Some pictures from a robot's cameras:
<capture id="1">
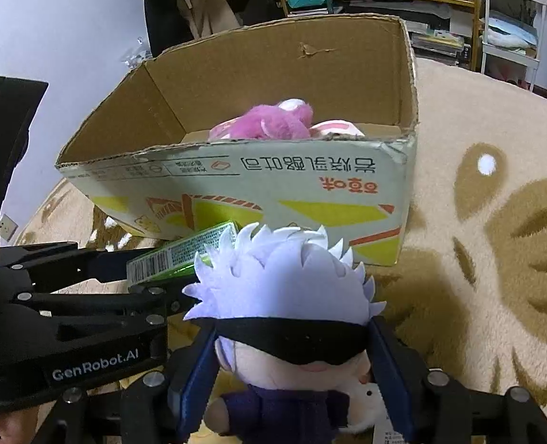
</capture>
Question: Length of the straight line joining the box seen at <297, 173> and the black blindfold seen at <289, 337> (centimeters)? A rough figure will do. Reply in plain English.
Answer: Taking depth into account, the box seen at <297, 173> and the black blindfold seen at <289, 337> are 7cm apart.

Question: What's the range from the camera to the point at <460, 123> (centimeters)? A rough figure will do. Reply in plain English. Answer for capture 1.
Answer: The point at <460, 123> is at a depth of 24cm.

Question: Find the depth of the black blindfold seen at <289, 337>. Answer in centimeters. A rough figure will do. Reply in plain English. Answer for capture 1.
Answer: The distance between the lens and the black blindfold seen at <289, 337> is 9cm.

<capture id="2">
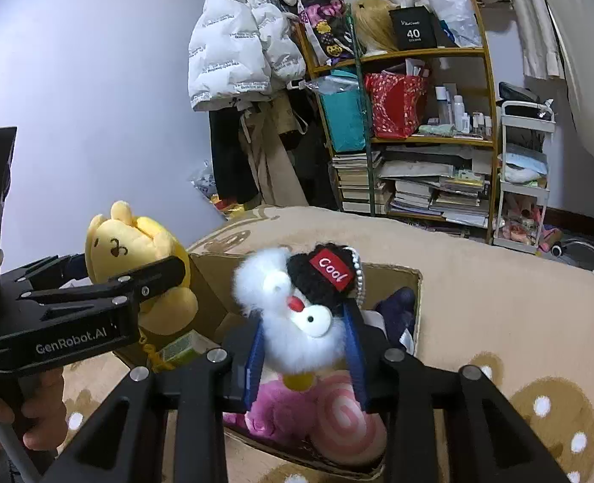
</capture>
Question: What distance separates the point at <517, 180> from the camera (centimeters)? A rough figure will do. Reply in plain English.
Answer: The point at <517, 180> has a depth from the camera of 62cm.

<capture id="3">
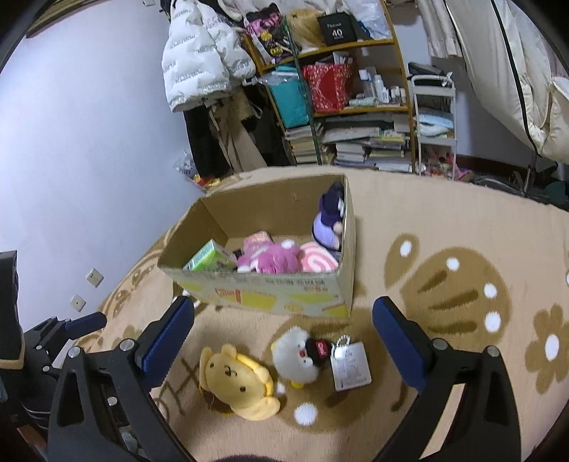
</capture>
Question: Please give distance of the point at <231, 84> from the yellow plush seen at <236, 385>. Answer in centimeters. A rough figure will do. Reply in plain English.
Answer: Straight-line distance, the point at <231, 84> to the yellow plush seen at <236, 385>: 112cm.

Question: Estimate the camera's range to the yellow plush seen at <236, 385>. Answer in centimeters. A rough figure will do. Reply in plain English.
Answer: The estimated depth of the yellow plush seen at <236, 385> from the camera is 19cm.

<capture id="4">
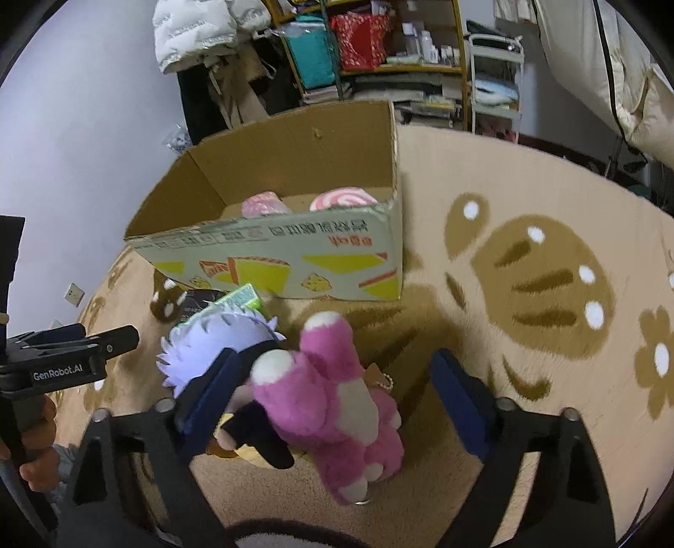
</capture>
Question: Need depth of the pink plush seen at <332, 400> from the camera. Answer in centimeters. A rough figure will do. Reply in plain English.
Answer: In this image, the depth of the pink plush seen at <332, 400> is roughly 11cm.

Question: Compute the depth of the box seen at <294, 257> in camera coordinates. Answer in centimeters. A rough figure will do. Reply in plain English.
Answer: The box seen at <294, 257> is at a depth of 17cm.

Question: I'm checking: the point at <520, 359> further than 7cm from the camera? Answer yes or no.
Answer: yes

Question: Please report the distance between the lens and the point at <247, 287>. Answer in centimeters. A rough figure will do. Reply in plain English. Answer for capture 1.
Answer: The camera depth at the point at <247, 287> is 10cm.

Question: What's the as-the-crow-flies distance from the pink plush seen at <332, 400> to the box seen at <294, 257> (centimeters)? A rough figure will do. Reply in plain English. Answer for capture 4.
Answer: Going straight from the pink plush seen at <332, 400> to the box seen at <294, 257> covers 10cm.

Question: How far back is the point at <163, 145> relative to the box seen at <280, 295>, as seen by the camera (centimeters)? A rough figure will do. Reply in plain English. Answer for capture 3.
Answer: The point at <163, 145> is farther from the camera than the box seen at <280, 295> by 89cm.

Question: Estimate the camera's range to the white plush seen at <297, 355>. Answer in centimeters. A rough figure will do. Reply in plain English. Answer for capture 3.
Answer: The white plush seen at <297, 355> lies at roughly 21cm from the camera.

